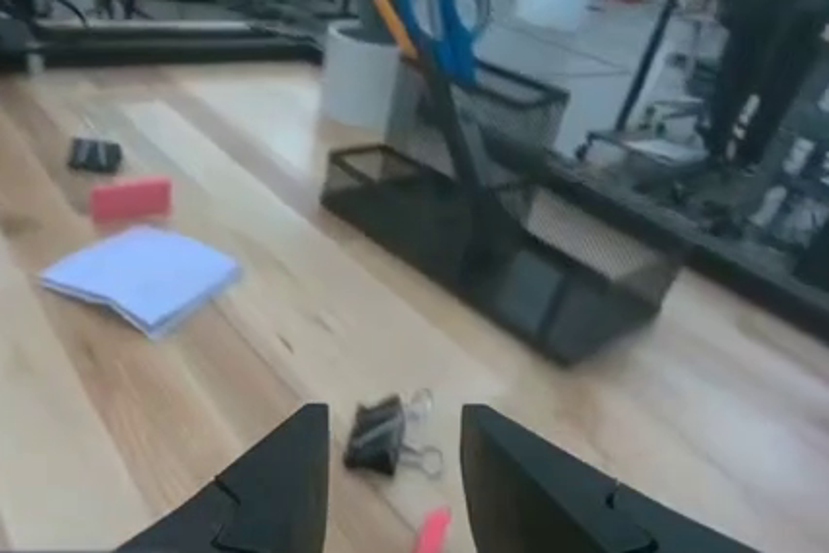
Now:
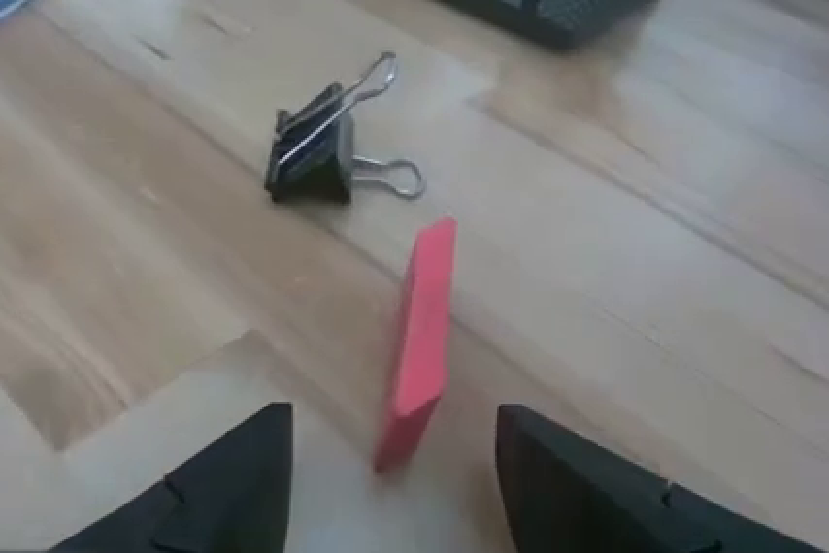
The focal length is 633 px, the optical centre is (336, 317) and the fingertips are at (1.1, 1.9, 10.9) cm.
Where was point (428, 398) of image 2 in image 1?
out of view
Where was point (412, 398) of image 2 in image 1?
out of view
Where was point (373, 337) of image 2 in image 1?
out of view
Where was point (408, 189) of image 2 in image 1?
[433, 469]
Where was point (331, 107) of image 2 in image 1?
[391, 414]
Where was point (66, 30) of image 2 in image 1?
[232, 322]
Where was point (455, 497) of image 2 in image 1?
out of view
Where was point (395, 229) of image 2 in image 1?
[419, 498]
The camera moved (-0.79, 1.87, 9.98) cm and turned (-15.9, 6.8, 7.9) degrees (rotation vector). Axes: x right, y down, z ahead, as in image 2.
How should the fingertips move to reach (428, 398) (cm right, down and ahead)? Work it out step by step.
Same point in image 1: out of view, so can't triangulate
Estimated depth ≈ 10.2 cm
Right of the camera = (x − centre x) × depth / focal length = (428 − 336) × 10.2 / 633 = 1.5 cm
Down from the camera = (y − centre y) × depth / focal length = (398 − 317) × 10.2 / 633 = 1.3 cm
From the fingertips = (right, down, depth) − fingertips = (1.5, 1.3, 10.2) − (1.1, 1.9, 10.9) = (0.4, -0.6, -0.7) cm
Between the fingers? yes
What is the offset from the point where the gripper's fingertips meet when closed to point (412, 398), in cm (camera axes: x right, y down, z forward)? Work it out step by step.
Same point in image 1: out of view, so can't triangulate
Estimated depth ≈ 10.2 cm
Right of the camera = (x − centre x) × depth / focal length = (412 − 336) × 10.2 / 633 = 1.2 cm
Down from the camera = (y − centre y) × depth / focal length = (398 − 317) × 10.2 / 633 = 1.3 cm
From the fingertips = (right, down, depth) − fingertips = (1.2, 1.3, 10.2) − (1.1, 1.9, 10.9) = (0.1, -0.6, -0.7) cm
Between the fingers? yes
